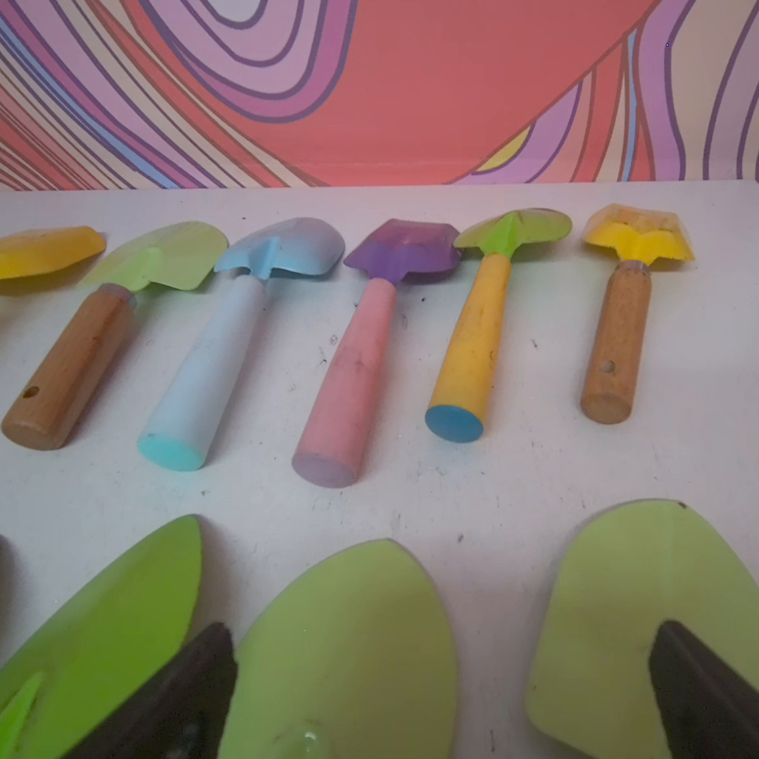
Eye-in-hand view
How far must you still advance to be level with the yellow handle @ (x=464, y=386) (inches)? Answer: 4 in.
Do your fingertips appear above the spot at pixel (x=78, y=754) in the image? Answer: Yep.
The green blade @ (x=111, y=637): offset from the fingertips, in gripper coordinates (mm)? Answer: Left by 97 mm, down by 29 mm, forward by 23 mm.
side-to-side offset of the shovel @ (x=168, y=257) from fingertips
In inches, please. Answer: Left by 7 in.
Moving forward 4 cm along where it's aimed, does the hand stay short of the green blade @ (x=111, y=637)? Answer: Nope.
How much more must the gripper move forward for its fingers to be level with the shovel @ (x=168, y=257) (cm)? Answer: 21 cm.
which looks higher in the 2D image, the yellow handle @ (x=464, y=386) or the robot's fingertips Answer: The yellow handle @ (x=464, y=386).
